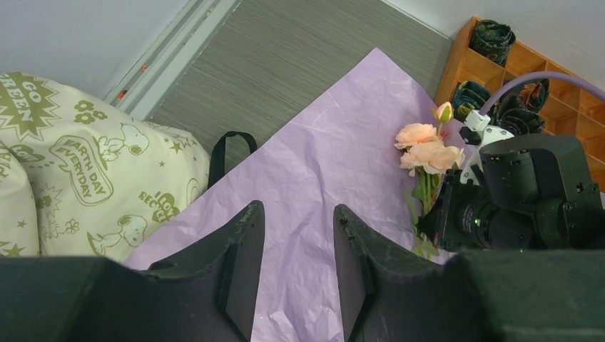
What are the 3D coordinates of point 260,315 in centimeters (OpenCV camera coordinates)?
(-4.3, 14.8, 31.8)

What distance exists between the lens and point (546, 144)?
242 millimetres

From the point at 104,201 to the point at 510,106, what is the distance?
0.60 metres

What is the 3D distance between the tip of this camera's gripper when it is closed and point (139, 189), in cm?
23.1

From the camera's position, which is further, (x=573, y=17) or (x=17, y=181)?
(x=573, y=17)

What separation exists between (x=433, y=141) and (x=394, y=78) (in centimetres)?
14.8

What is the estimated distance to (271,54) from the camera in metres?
0.51

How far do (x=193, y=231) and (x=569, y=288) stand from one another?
1.095 ft

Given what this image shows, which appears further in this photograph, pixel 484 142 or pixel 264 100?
pixel 264 100

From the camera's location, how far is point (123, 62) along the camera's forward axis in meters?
0.47

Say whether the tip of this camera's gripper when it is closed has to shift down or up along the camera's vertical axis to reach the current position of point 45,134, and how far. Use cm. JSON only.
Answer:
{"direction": "up", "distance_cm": 5.2}

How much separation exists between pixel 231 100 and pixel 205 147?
0.280 ft

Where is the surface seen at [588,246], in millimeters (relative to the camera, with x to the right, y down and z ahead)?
(220, 57, 234)

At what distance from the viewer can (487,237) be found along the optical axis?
312 mm

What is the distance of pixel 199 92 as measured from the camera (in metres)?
0.46

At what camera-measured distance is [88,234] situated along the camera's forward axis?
11.67 inches

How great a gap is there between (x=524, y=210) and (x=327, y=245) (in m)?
0.22

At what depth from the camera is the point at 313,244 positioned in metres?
0.39

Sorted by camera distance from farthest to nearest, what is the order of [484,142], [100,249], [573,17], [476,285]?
[573,17] → [484,142] → [100,249] → [476,285]

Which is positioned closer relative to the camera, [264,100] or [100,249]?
[100,249]

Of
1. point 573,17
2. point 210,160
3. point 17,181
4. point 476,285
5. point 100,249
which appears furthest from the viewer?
point 573,17

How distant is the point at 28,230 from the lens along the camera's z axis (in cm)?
28.1

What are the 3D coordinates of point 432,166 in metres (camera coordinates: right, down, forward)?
(0.192, -0.010, 0.452)

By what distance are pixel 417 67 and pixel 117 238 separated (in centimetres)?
55.4

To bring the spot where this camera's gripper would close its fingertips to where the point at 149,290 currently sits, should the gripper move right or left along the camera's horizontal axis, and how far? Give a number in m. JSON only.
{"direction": "left", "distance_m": 0.019}

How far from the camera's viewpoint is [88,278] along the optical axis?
33mm

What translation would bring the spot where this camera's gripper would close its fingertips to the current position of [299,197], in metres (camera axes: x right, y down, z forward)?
(-0.002, 0.016, 0.272)
